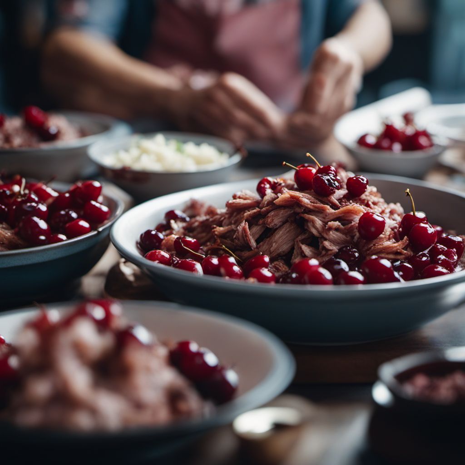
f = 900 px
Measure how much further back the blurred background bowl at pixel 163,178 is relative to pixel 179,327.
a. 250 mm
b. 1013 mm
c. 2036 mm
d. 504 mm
a.
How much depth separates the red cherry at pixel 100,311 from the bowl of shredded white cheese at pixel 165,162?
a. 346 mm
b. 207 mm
a.
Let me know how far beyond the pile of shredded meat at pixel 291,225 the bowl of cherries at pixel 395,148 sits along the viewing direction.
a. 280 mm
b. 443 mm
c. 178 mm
a.
